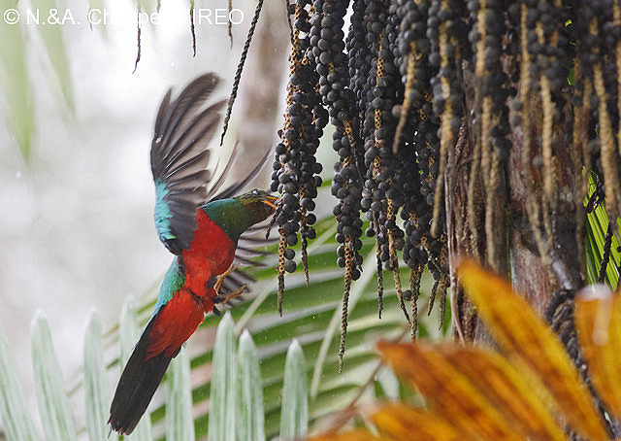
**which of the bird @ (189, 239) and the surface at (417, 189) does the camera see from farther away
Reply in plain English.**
Of the bird @ (189, 239) and the surface at (417, 189), the one with the larger depth is the bird @ (189, 239).

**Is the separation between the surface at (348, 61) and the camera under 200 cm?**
Yes

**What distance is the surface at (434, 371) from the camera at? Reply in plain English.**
The surface at (434, 371) is at a depth of 64.8 cm.

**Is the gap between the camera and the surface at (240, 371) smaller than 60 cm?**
No

